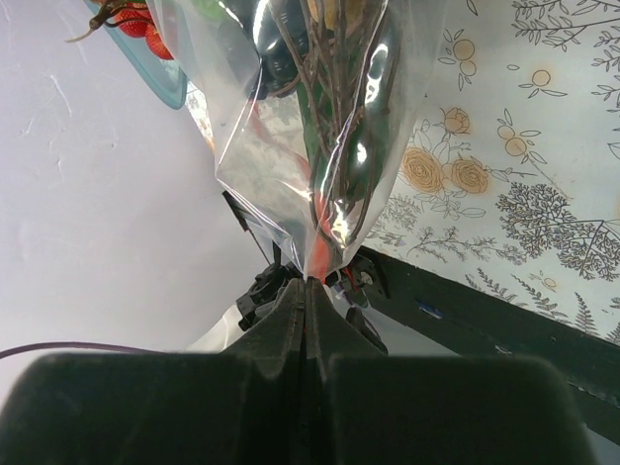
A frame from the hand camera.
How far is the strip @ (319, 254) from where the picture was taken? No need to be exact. about 0.15 metres
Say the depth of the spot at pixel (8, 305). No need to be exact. about 0.59 metres
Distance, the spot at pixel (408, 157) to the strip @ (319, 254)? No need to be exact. about 0.17 metres
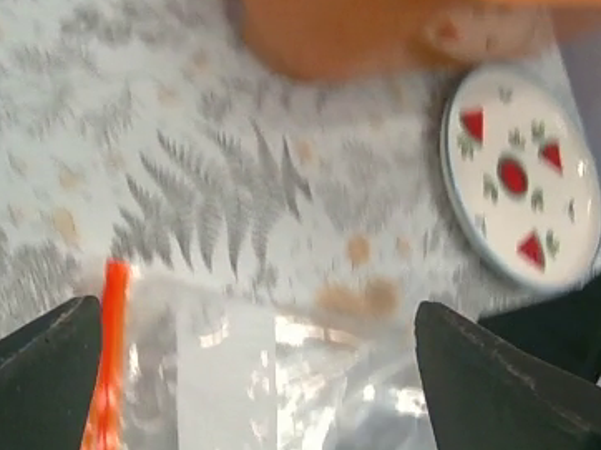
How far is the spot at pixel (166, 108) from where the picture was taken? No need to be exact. about 0.42 metres
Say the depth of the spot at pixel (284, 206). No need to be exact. about 0.45 metres
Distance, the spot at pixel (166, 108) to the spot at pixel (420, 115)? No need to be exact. about 0.23 metres
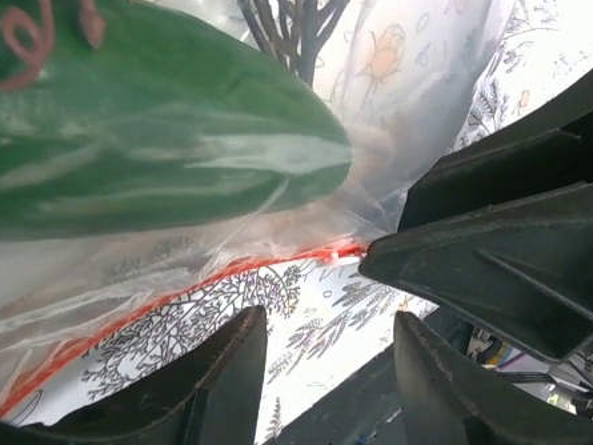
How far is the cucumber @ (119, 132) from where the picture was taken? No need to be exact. about 0.12 metres
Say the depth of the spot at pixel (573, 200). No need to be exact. about 0.15 metres
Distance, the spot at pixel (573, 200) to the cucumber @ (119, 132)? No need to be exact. about 0.12 metres
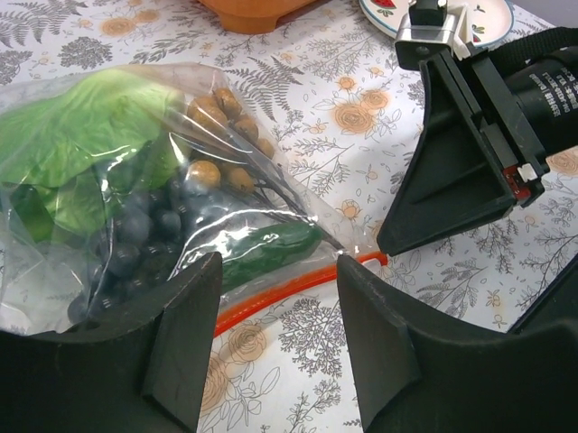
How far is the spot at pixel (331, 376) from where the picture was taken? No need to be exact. about 0.24 metres
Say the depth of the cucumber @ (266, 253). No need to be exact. about 0.22 metres
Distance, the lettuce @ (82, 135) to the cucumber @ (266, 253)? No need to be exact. about 0.13 metres
